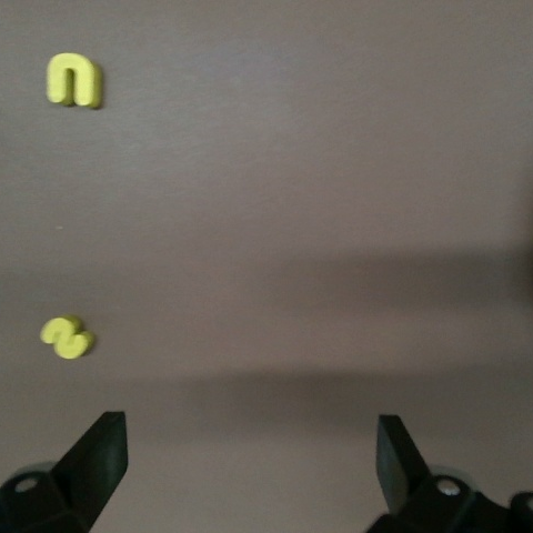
State the lateral offset of the yellow letter seen at (x=72, y=72) with respect to the gripper tips. I need it in inches. Return JSON. Count right as positive. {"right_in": -3.8}
Distance from the jaw tips to the yellow letter seen at (x=72, y=72) along the approach axis, in inches? Return JSON. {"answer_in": 2.8}
From the end effector's own viewpoint, up or down to point at the yellow letter seen at (x=72, y=72)? Return JSON. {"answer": "up"}
